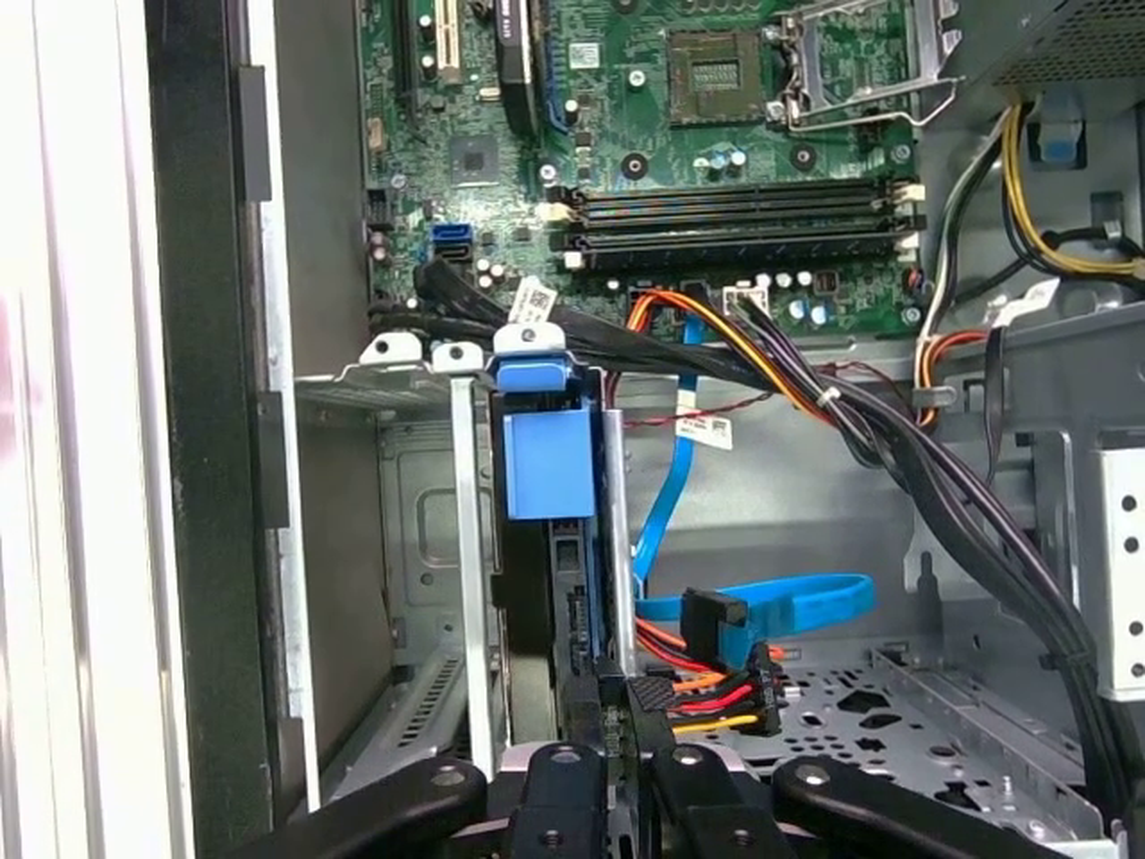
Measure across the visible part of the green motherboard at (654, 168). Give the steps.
Physical size: about 24.5 cm
Edges: (365, 168), (915, 168)
Size in pixels = 915 - 365 = 550 px
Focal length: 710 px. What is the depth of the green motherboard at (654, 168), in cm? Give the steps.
Distance = focal length * physical size / size in pixels = 710 * 24.5 / 550 = 31.6 cm
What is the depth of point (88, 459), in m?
0.337
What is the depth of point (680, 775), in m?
0.110
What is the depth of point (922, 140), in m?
0.324
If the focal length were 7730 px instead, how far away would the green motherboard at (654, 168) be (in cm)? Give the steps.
Distance = focal length * physical size / size in pixels = 7730 * 24.5 / 550 = 344.3 cm
